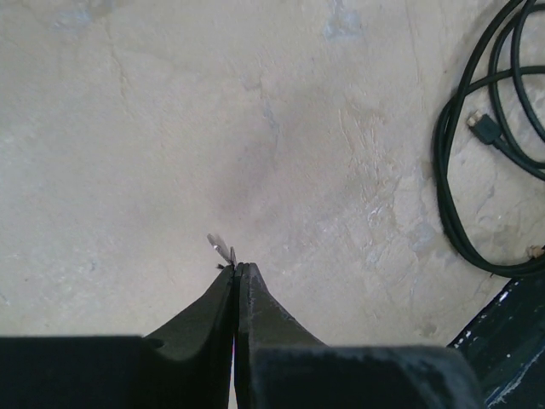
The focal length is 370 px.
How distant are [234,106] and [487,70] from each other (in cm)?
19.8

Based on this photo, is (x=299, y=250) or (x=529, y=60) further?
(x=529, y=60)

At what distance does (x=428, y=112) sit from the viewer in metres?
0.277

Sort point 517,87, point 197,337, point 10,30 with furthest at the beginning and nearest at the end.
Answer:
point 517,87 → point 10,30 → point 197,337

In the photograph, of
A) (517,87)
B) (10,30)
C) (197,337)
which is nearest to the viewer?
(197,337)

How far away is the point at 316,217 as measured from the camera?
0.865 feet

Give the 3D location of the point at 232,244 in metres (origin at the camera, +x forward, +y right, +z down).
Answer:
(0.251, -0.028, 0.027)

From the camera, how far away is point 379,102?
0.875ft

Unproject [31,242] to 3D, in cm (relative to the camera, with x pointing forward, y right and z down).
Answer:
(22.2, -15.0, 2.4)

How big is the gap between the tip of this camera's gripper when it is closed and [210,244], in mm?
104

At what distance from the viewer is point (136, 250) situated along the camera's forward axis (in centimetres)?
23.7

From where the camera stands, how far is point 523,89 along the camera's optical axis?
27.1cm

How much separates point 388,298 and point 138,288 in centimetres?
18.5

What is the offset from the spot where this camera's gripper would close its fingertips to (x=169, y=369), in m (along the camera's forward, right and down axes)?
(-0.106, 0.001, -0.007)

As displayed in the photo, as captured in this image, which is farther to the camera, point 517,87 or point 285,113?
point 517,87

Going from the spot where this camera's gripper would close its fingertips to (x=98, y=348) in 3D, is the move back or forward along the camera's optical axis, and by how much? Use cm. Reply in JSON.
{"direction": "back", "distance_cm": 11.5}

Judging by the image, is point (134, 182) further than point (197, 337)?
Yes

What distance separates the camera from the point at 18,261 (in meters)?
0.221

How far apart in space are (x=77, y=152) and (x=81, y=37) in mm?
69

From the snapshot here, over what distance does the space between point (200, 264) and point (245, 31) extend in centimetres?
15.8

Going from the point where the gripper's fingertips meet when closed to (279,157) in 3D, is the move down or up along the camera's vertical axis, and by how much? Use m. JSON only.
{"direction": "up", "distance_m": 0.058}

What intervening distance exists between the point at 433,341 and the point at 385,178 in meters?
0.140

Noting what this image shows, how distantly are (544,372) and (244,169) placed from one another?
0.309m

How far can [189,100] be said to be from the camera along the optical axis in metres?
0.236

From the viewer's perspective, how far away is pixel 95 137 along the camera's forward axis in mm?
225

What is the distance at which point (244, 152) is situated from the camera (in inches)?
9.75

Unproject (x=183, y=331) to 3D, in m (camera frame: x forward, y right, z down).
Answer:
(0.079, -0.020, 0.028)
